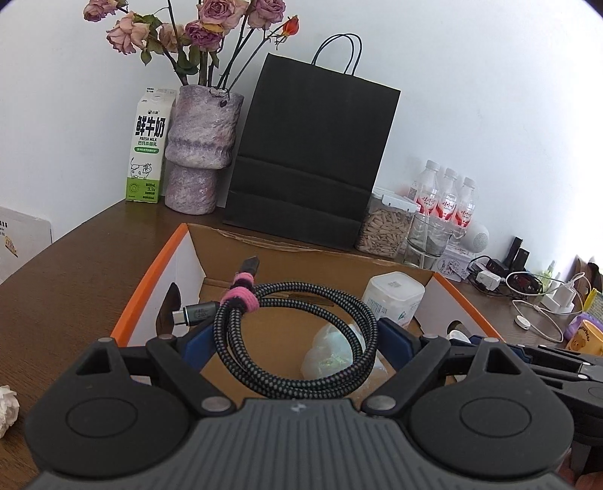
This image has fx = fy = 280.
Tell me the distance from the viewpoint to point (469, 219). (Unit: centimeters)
60.1 centimeters.

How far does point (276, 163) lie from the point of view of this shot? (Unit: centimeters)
47.4 centimeters.

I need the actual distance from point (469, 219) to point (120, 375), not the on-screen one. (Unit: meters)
0.724 meters.

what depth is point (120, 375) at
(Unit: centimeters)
6.4 centimeters.

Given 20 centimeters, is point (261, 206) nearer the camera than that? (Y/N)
N.

